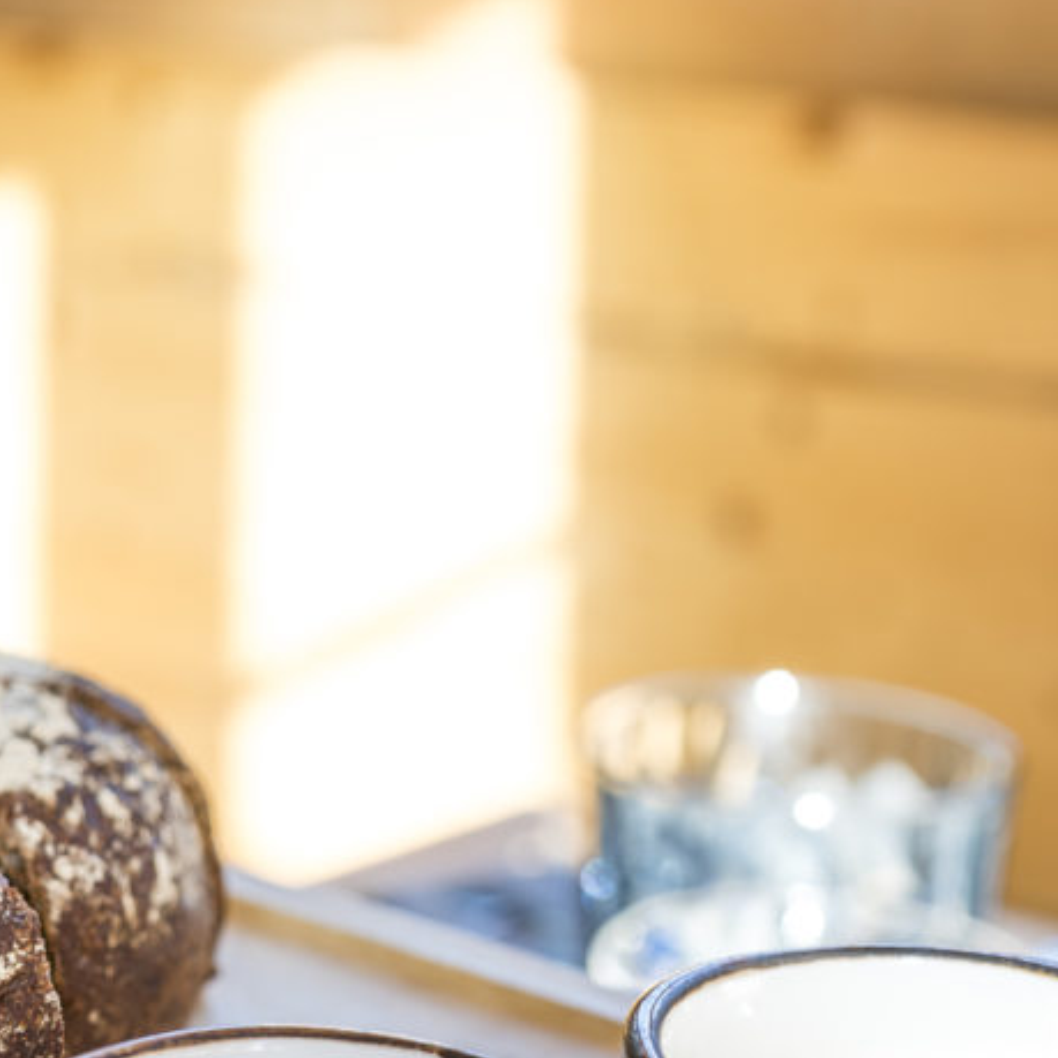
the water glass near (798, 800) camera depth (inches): 27.2
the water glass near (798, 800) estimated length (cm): 8.2
